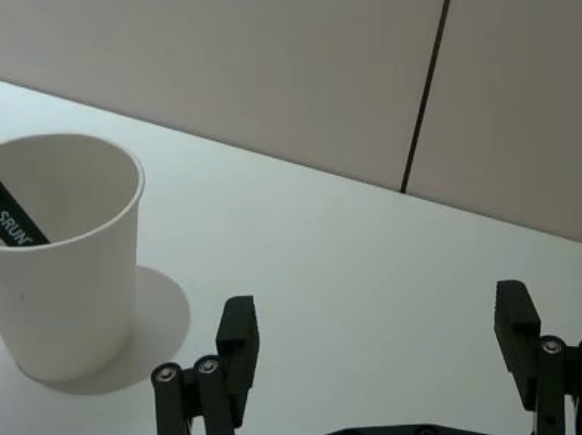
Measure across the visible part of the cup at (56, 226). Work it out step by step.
Physical span ≈ 13.0 cm
Endpoints: (8, 141), (125, 347)
Span in the image = √((125 − 8)² + (347 − 141)²) = 237 px
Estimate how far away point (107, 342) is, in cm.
31.1
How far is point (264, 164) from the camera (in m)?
0.494
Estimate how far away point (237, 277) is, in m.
0.399
